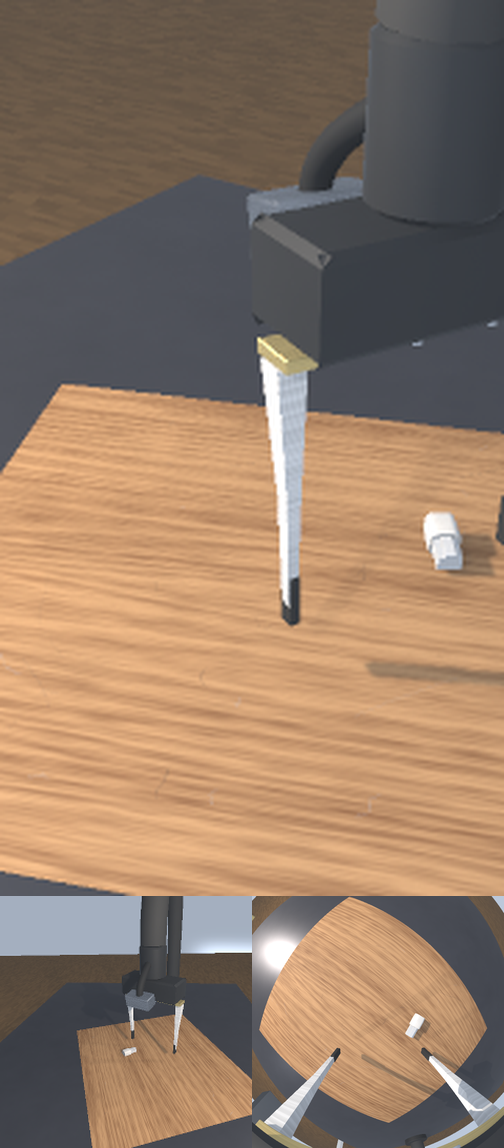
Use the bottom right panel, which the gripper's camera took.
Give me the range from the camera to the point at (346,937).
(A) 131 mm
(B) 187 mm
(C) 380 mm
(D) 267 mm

A

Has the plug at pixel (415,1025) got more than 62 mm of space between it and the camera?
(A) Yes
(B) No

A

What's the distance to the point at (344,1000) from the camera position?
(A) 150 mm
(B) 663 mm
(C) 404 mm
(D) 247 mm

A

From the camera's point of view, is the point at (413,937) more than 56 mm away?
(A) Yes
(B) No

A

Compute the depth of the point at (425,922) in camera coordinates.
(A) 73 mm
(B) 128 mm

B

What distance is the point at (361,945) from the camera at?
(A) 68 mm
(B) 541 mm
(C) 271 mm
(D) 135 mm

D

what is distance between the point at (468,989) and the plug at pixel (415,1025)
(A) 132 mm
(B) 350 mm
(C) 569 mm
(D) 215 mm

A

